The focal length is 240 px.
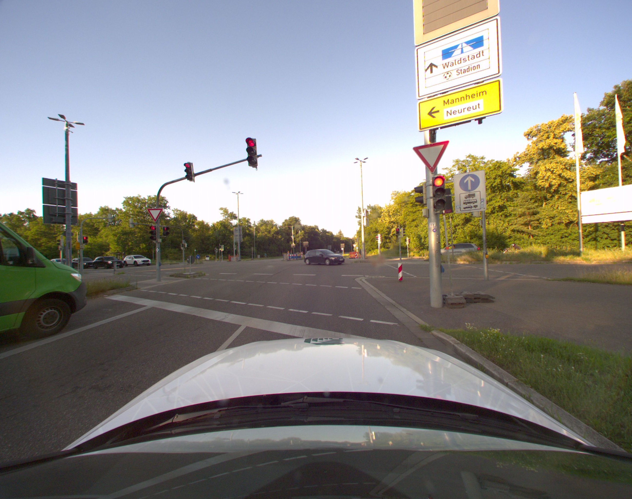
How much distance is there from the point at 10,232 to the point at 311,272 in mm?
12494

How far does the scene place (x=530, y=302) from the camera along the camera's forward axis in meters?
5.80

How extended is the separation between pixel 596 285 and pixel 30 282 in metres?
14.1

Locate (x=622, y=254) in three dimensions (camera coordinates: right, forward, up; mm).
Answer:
(18216, 14259, -379)

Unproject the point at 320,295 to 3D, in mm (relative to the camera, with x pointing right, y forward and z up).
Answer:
(-17, 7753, -1529)

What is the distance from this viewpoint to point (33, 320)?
4069 millimetres

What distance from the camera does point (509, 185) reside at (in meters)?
42.3

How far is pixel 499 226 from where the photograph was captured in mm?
36188

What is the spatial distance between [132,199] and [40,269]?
79.0 meters

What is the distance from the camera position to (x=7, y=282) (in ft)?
12.6

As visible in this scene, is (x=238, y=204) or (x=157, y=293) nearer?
(x=157, y=293)

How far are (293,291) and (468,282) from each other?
22.3 feet

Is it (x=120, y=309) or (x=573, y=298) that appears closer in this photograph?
(x=573, y=298)

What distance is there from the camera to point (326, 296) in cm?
757

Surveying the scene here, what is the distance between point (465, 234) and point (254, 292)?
128 ft

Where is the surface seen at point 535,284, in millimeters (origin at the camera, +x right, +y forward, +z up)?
(7412, 8140, -1235)

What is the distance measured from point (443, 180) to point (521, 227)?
1554 inches

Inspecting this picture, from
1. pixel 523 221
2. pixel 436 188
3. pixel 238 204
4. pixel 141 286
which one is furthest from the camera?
pixel 238 204

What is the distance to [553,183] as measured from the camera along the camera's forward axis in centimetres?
3174

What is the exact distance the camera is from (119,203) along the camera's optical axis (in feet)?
219

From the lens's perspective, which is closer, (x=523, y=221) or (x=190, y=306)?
(x=190, y=306)

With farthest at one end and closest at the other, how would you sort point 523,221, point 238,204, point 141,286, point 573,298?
point 238,204, point 523,221, point 141,286, point 573,298

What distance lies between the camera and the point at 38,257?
4.18 meters
